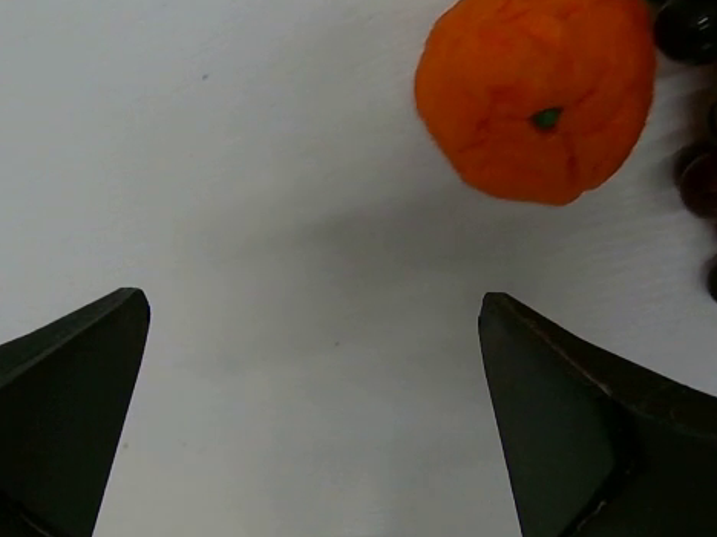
The z-distance from the camera to point column 143, row 248 is 26 cm.
Point column 330, row 25 lies at roughly 20 cm from the camera.
By my estimate, point column 311, row 280 is 25 cm from the camera.
The straight-line distance between point column 411, row 497 and point column 645, row 279 is 16 cm.
Point column 645, row 279 has a depth from the camera of 23 cm.
The camera is separated from point column 411, row 497 by 31 cm.
In camera coordinates, point column 147, row 100 has a depth of 23 cm.
From where the picture was taken, point column 115, row 262 is about 27 cm away.
